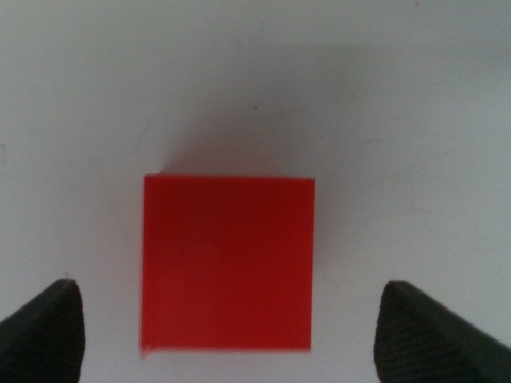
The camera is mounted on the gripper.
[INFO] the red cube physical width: 5.4 cm.
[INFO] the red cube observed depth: 14.4 cm.
